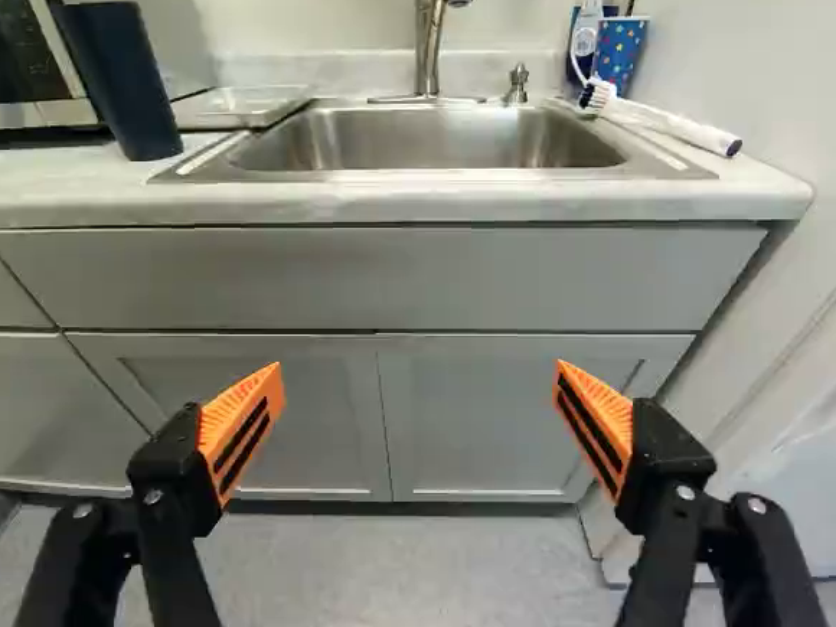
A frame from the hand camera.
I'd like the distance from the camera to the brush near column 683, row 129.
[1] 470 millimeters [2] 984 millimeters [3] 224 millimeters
[1] 470 millimeters
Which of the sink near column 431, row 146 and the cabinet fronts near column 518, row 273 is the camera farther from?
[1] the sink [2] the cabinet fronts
[1] the sink
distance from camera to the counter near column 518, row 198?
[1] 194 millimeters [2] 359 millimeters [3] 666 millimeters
[2] 359 millimeters
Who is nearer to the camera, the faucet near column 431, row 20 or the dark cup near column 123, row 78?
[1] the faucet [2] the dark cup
[2] the dark cup
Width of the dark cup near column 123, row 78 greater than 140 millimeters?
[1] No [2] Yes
[1] No
